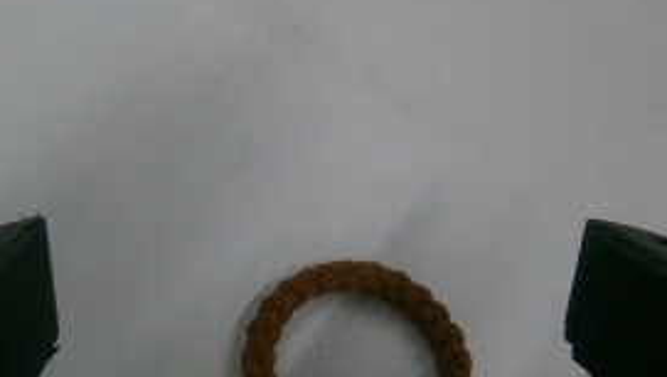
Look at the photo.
Q1. does the surface at column 217, row 252 sit closer to the lens than the surface at column 596, row 247 does
A1. no

Q2. Tell me the distance from the camera to the surface at column 665, row 92. Answer in millimeters. Tell me briefly.
A2. Roughly 197mm.

Q3. In terms of distance from the camera, does the surface at column 178, row 287 exceed the surface at column 525, row 198?
A3. no

